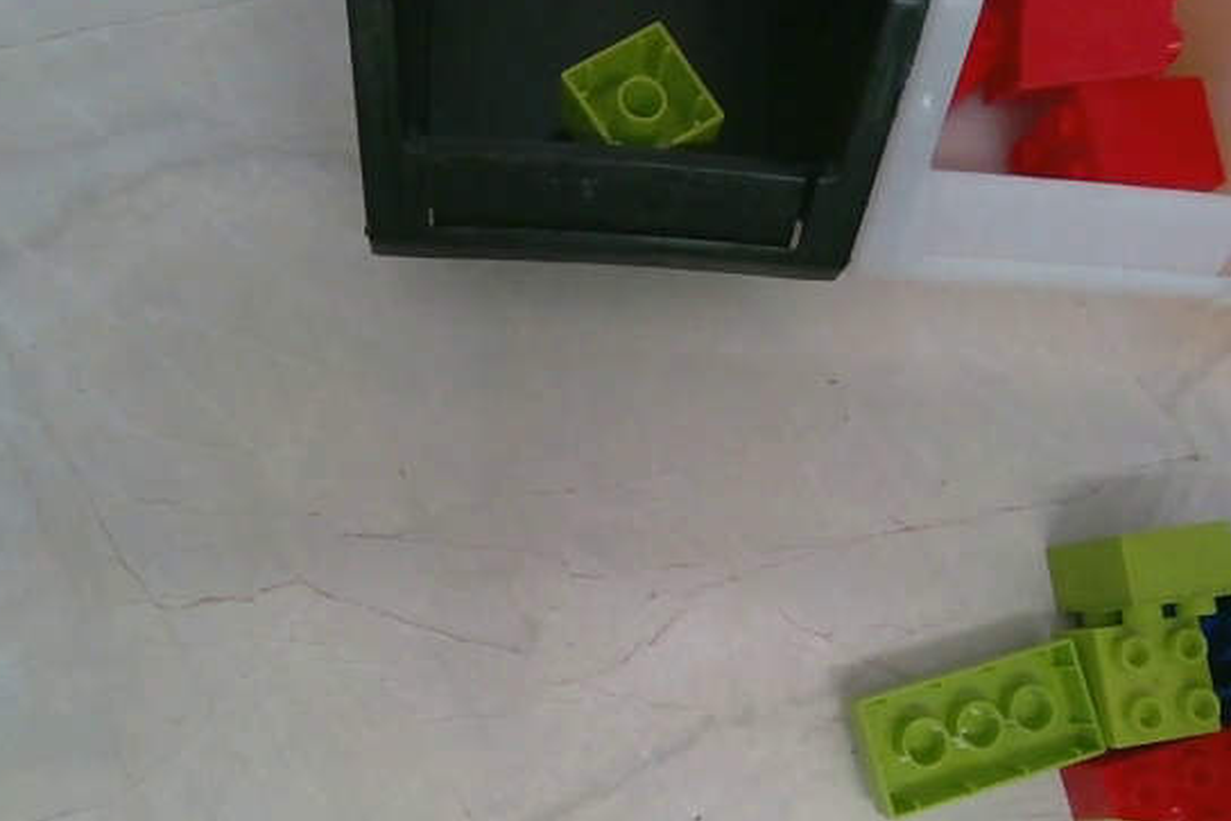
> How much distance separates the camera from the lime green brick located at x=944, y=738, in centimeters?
23.1 centimeters, roughly.
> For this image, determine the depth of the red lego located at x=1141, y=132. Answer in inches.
Somewhere near 9.4 inches.
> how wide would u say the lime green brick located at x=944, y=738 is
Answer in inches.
1.2 inches, roughly.
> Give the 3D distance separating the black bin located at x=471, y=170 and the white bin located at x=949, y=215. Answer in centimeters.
Straight line: 11.7 centimeters.
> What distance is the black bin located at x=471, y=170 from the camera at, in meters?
Estimated at 0.204 meters.
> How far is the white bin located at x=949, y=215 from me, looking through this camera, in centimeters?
About 21.9 centimeters.
